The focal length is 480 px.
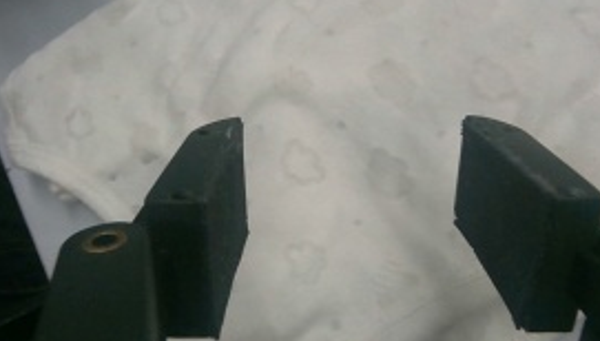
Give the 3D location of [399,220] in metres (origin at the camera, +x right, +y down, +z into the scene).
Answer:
(0.033, 0.017, 0.160)

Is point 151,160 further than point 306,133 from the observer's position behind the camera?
Yes

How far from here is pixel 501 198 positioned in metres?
0.09

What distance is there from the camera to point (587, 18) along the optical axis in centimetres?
17.3

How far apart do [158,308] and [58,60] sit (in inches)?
8.70

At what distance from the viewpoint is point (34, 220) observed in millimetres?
209

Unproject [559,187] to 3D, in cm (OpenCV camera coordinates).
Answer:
(4.2, 0.3, 7.6)

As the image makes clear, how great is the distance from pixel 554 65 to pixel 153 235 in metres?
0.15

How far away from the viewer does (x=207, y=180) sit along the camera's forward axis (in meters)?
0.08

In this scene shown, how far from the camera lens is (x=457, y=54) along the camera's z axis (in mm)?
183

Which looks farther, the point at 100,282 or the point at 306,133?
the point at 306,133

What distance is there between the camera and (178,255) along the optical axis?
0.260 ft

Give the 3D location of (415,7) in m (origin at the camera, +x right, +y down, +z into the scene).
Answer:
(0.047, -0.067, 0.195)

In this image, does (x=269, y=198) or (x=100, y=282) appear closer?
(x=100, y=282)

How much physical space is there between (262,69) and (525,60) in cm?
10.0

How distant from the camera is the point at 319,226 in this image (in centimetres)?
16.2

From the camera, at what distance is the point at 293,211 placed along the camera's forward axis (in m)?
0.16

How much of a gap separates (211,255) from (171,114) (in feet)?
0.45

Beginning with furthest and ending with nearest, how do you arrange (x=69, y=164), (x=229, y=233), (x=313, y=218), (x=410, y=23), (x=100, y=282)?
(x=69, y=164) > (x=410, y=23) > (x=313, y=218) > (x=229, y=233) > (x=100, y=282)

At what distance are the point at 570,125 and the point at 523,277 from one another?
98 millimetres

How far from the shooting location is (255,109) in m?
0.18

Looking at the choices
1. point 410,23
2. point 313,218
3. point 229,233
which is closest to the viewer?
point 229,233

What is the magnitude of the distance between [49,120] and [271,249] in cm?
13.8
